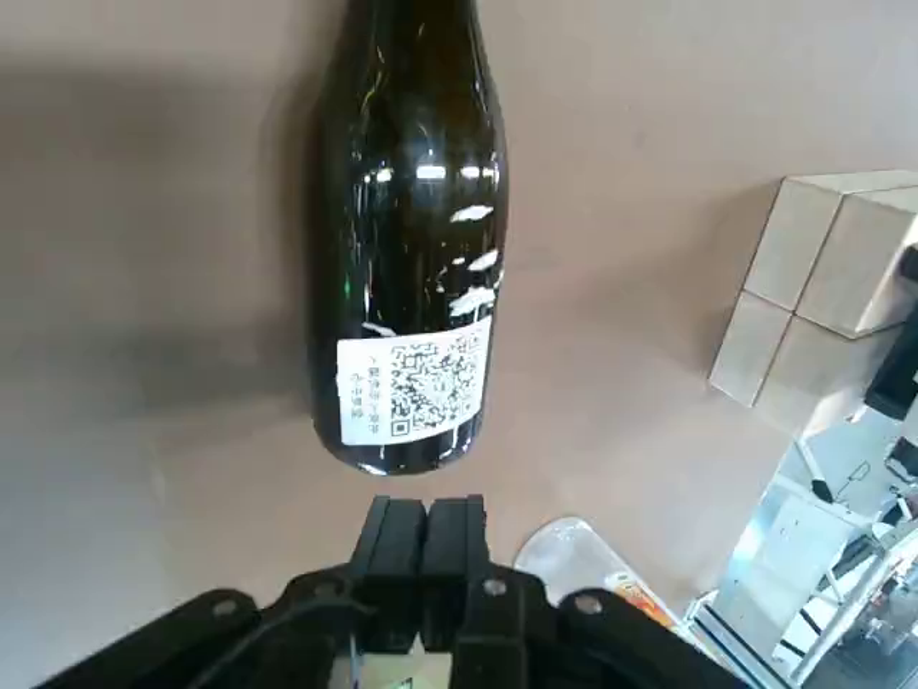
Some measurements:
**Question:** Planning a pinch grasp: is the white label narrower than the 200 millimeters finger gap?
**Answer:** Yes.

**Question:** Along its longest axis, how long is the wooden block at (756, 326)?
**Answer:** 95 millimeters.

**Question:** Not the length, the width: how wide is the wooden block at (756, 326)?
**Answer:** 44 millimeters.

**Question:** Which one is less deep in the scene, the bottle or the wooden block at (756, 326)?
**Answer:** The bottle.

